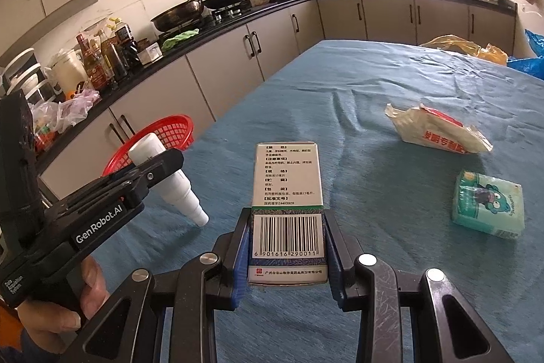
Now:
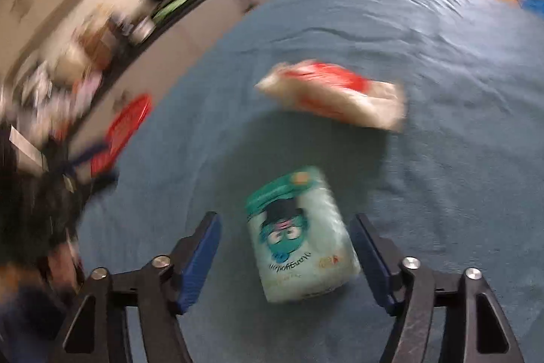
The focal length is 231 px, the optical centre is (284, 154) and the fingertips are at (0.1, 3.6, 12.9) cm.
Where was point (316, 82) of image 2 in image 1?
[440, 119]
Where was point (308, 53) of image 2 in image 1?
[390, 98]
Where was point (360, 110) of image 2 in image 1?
[473, 140]
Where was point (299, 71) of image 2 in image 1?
[426, 109]
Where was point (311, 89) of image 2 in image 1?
[437, 125]
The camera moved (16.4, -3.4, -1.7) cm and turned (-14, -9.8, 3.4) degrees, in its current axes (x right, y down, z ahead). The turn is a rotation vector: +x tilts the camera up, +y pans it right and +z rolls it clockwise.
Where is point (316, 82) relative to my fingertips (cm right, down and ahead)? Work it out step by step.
In image 1: (440, 119)
Lens distortion: too large to triangulate
Estimated depth ≈ 16.3 cm
Right of the camera ≈ 2.3 cm
Down from the camera ≈ -5.3 cm
From the fingertips = (right, down, depth) - fingertips = (2.3, -5.3, 16.3) - (0.1, 3.6, 12.9) = (2.2, -8.9, 3.4) cm
Would closing now pinch that exact spot? no
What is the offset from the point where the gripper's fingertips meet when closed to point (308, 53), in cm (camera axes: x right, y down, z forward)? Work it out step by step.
In image 1: (390, 98)
Lens distortion: too large to triangulate
Estimated depth ≈ 26.1 cm
Right of the camera ≈ 2.8 cm
Down from the camera ≈ -12.3 cm
From the fingertips = (right, down, depth) - fingertips = (2.8, -12.3, 26.1) - (0.1, 3.6, 12.9) = (2.7, -15.9, 13.2) cm
Would closing now pinch that exact spot? no
